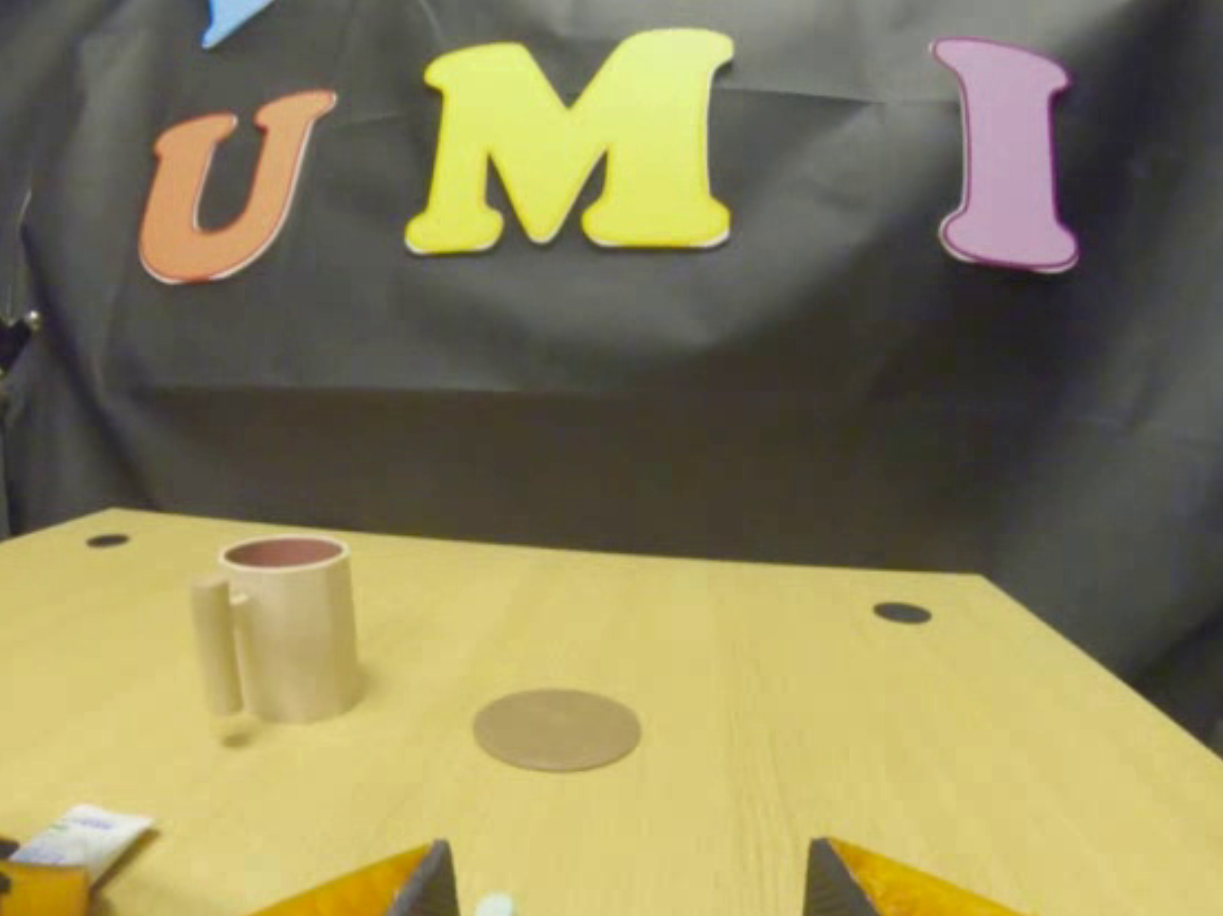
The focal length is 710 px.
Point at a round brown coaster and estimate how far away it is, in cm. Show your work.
Pixel: (554, 728)
Endpoints: (474, 730), (641, 730)
Size in pixels = 641 − 474 = 167 px
Real size ≈ 8.5 cm
Depth = focal length × real size / size in pixels = 710 × 8.5 / 167 = 36.1 cm
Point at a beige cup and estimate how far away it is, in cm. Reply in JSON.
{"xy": [285, 625], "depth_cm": 31.4}
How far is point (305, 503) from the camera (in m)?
0.749
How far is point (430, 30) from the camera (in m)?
0.650
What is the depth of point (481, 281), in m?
0.682
